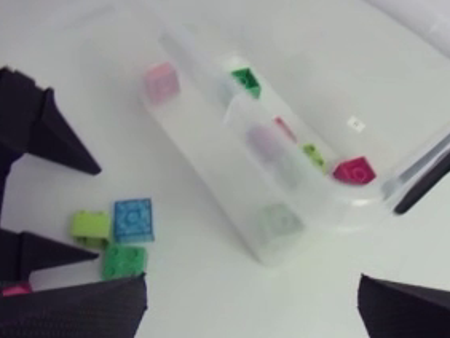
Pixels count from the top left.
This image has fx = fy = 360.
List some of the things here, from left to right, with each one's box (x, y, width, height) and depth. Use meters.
- lime green toy brick: [70, 212, 42, 37], 0.259 m
- lime green toy brick: [102, 244, 45, 37], 0.262 m
- blue toy brick: [113, 199, 42, 45], 0.281 m
- pink toy brick: [144, 62, 36, 43], 0.377 m
- lime green toy brick: [231, 67, 31, 32], 0.372 m
- pink toy brick: [332, 156, 45, 29], 0.329 m

